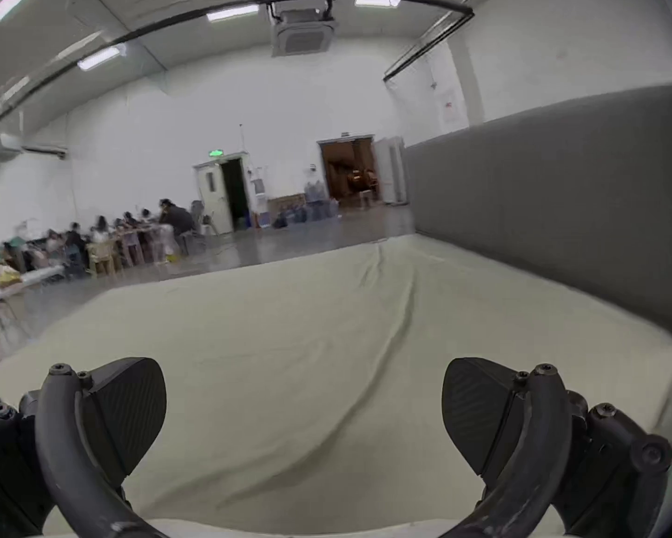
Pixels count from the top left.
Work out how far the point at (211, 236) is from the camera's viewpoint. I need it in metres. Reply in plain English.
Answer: About 6.51 metres.
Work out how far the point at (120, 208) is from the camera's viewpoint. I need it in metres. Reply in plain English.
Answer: About 5.61 metres.
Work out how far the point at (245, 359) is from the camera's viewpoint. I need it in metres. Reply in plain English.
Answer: About 0.61 metres.
